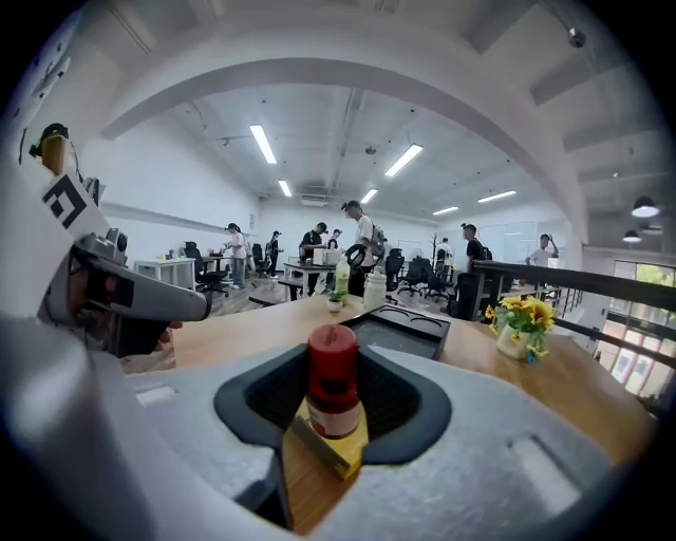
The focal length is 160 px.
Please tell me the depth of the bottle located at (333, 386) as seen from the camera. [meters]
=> 0.086
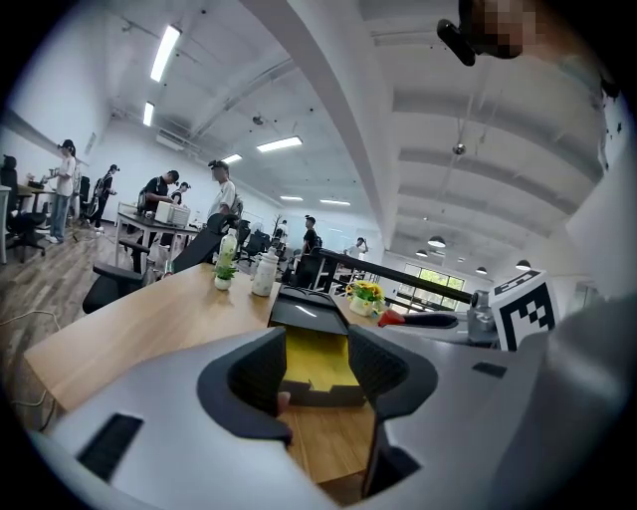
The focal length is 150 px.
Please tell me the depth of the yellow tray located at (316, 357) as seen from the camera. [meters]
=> 0.302
